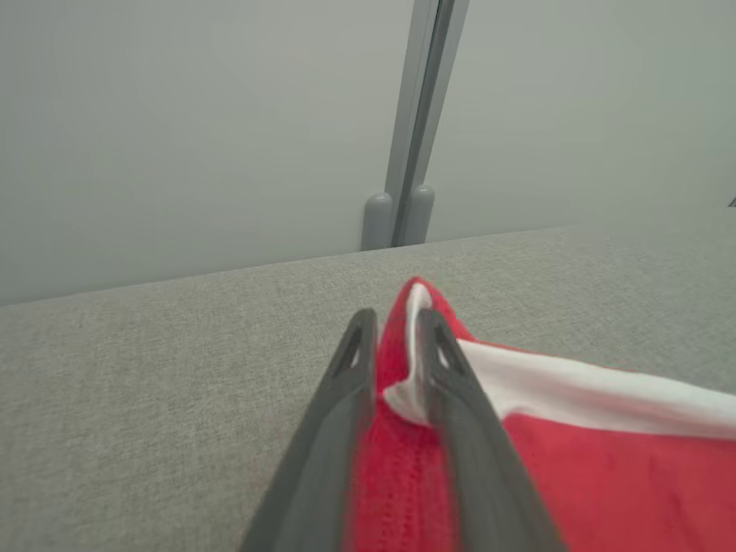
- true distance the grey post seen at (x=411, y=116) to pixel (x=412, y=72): 5.4 centimetres
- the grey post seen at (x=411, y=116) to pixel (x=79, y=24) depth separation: 17.4 centimetres
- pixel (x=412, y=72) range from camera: 45.9 centimetres
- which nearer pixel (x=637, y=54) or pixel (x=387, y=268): pixel (x=387, y=268)
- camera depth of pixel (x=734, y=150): 65.7 centimetres
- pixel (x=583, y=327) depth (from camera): 19.3 centimetres
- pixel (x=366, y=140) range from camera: 49.4 centimetres
